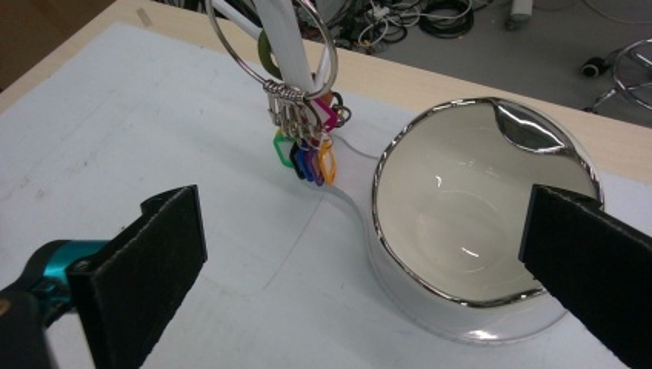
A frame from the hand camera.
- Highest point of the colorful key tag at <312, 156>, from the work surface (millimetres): 63
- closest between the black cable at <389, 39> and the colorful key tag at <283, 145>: colorful key tag
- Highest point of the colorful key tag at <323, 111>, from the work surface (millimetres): 98
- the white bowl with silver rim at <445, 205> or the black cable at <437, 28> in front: white bowl with silver rim
